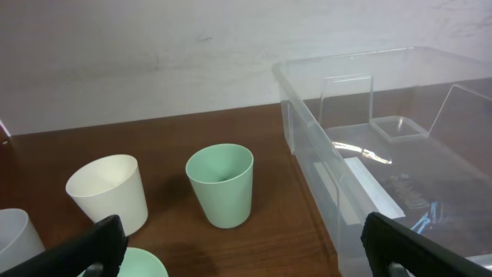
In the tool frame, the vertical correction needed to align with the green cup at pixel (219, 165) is 4.1 inches down.
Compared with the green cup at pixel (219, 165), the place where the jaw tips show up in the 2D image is lower.
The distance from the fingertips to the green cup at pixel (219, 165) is 9.3 inches.
